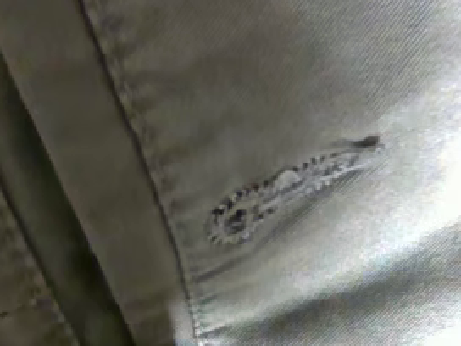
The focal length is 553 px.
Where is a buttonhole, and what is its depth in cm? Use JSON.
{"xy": [290, 187], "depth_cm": 8.1}
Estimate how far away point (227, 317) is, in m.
0.089
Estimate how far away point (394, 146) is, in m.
0.081
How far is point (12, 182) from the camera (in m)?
0.079
